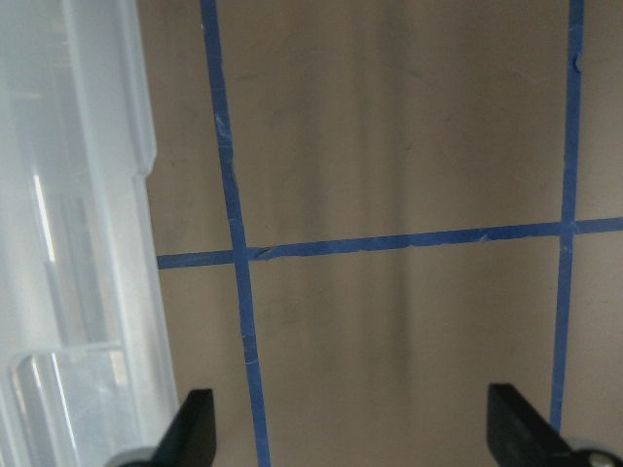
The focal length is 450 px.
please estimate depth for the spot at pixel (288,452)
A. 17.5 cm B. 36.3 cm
B. 36.3 cm
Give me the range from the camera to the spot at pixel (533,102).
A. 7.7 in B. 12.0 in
B. 12.0 in
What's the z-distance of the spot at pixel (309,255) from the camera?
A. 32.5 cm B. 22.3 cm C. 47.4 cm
A. 32.5 cm
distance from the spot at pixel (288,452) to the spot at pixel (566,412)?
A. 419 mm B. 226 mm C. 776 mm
B. 226 mm
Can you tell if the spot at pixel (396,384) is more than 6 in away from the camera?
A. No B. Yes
B. Yes
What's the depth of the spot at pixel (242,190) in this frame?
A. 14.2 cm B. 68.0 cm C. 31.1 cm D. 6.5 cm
C. 31.1 cm
